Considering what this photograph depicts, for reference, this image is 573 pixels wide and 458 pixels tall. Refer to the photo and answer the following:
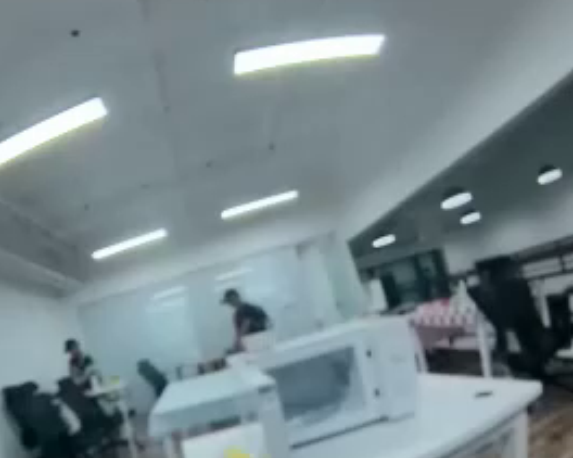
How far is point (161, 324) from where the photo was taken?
5307 mm

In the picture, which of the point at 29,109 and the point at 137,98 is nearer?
the point at 29,109

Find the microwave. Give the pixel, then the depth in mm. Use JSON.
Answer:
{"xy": [352, 378], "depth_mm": 879}

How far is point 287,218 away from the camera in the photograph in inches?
254.73

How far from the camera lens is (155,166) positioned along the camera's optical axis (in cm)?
473.0

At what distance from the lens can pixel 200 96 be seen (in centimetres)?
384.6

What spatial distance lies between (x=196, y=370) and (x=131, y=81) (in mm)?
4366

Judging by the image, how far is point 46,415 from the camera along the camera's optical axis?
223.7 centimetres

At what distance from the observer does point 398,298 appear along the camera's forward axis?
430.8cm

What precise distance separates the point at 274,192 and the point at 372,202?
1556 mm

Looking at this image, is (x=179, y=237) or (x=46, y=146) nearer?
(x=46, y=146)

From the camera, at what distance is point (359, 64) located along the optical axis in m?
4.289

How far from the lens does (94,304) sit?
5.137m

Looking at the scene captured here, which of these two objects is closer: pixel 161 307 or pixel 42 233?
pixel 42 233

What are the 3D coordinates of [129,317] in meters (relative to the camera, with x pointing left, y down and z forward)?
(2.717, 1.493, 5.208)

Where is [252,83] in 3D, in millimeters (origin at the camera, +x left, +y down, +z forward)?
(306, -1708, 4031)

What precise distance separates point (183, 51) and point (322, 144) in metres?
3.180

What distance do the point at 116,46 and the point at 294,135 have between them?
319.5cm
